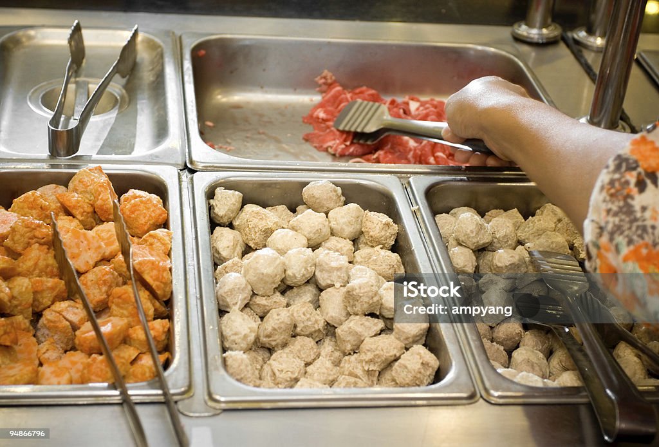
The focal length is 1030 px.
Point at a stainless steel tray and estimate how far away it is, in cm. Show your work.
Pixel: (286, 91)
Endpoints: (186, 109), (524, 64)
Size in pixels = √((524 - 186)² + (109 - 64)²) = 341 px
Physical size ≈ 47.8 cm
Distance from the camera = focal length × physical size / size in pixels = 1030 × 47.8 / 341 = 144.4 cm
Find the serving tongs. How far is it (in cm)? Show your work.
Pixel: (383, 124)
Endpoints: (338, 115), (490, 149)
Size in pixels = √((490 - 338)² + (149 - 115)²) = 156 px
Physical size ≈ 19.9 cm
Distance from the camera = focal length × physical size / size in pixels = 1030 × 19.9 / 156 = 131.4 cm
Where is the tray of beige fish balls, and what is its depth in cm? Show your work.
Pixel: (316, 295)
Endpoints: (193, 176), (462, 402)
Size in pixels = √((462 - 193)² + (402 - 176)²) = 351 px
Physical size ≈ 35.1 cm
Distance from the camera = focal length × physical size / size in pixels = 1030 × 35.1 / 351 = 103.0 cm
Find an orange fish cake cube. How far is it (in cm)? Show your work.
Pixel: (108, 332)
Endpoints: (75, 344), (129, 325)
Size in pixels = √((129 - 75)² + (344 - 325)²) = 57 px
Physical size ≈ 5.2 cm
Distance from the camera = focal length × physical size / size in pixels = 1030 × 5.2 / 57 = 94.0 cm
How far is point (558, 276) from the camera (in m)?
1.047
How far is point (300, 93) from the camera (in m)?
1.466
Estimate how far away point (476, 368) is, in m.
0.967
